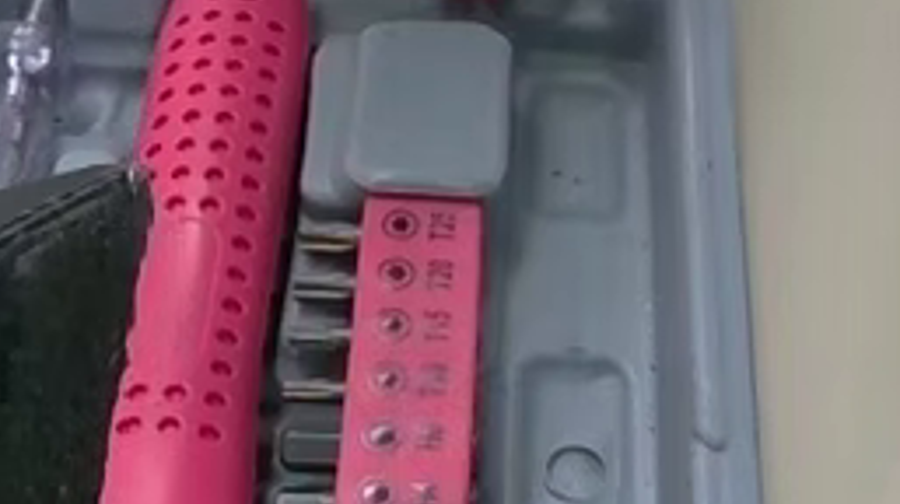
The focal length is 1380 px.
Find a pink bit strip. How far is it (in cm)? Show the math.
Position in the image: (411, 358)
Edges: (347, 355), (477, 363)
Size in the image = √((477 - 347)² + (363 - 355)²) = 130 px
Real size ≈ 1.7 cm
Depth = focal length × real size / size in the image = 1380 × 1.7 / 130 = 18.0 cm
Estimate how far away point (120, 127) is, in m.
0.200
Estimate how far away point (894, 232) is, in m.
0.230
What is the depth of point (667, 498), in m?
0.182
